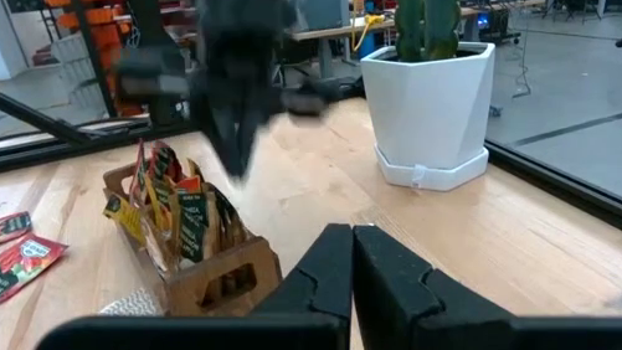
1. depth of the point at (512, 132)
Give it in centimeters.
Its depth is about 269.8 cm.
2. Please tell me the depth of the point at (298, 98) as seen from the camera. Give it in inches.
I'd say 14.1 in.
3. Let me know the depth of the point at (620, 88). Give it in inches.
Close to 128.2 in.
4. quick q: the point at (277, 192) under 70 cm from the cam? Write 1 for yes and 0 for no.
1
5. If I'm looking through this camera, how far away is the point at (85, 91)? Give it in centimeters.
It's about 264.0 cm away.
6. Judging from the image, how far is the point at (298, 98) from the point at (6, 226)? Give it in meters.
Approximately 0.380 m.
